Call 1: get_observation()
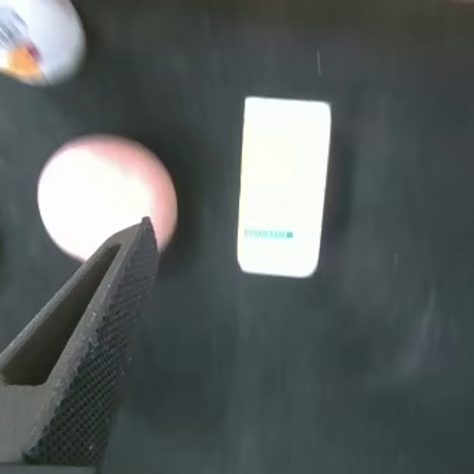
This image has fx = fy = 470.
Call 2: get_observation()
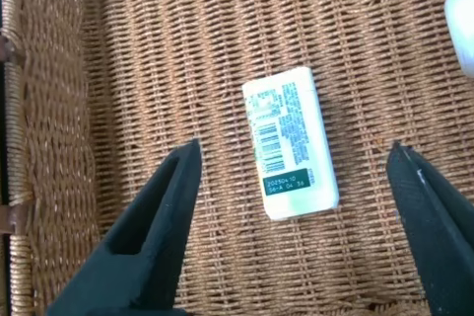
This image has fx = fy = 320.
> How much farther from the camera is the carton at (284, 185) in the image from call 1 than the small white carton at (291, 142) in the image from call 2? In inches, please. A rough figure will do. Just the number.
2
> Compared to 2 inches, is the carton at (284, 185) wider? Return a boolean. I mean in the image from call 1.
false
